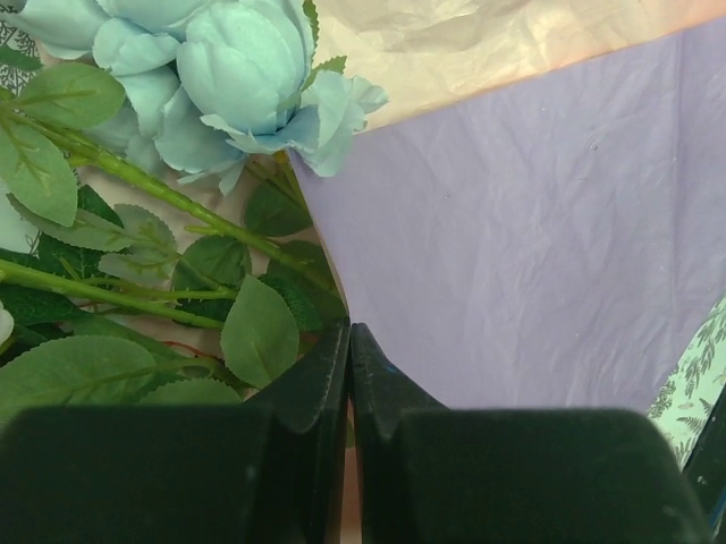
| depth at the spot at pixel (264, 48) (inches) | 5 |
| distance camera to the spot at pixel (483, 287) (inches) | 10 |
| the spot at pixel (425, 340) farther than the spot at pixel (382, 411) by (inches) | 7 |
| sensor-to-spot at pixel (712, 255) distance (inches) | 12 |
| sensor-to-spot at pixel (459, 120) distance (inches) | 9 |
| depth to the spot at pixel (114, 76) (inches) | 5 |
